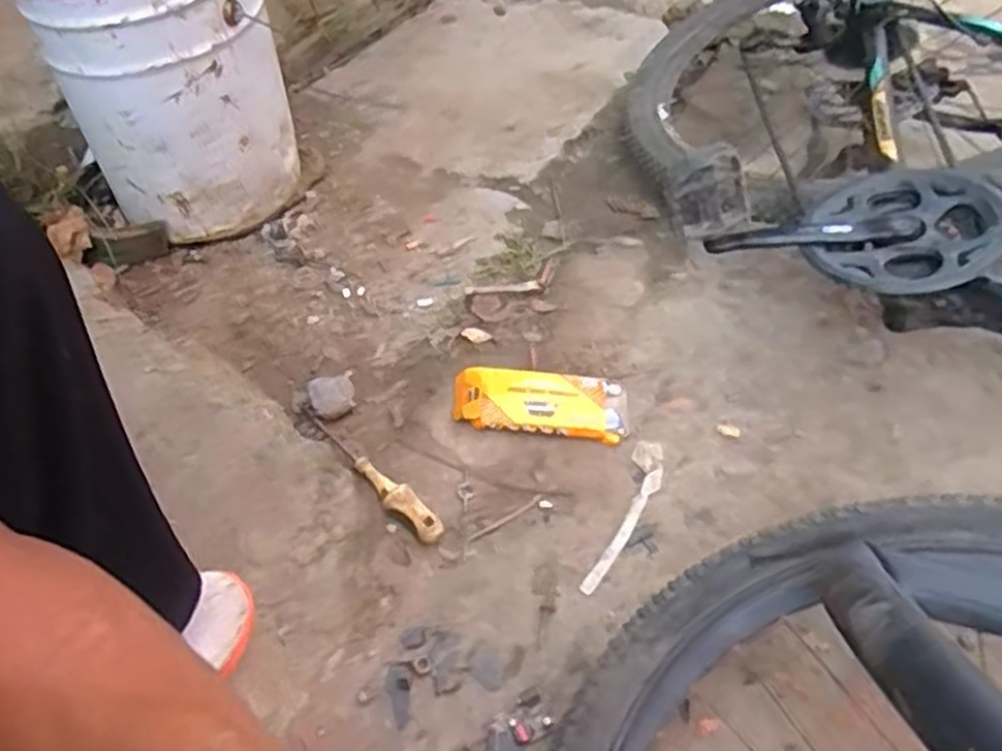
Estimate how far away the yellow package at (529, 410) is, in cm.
88.6
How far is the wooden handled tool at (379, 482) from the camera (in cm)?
84.0
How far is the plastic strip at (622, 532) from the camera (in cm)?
79.1
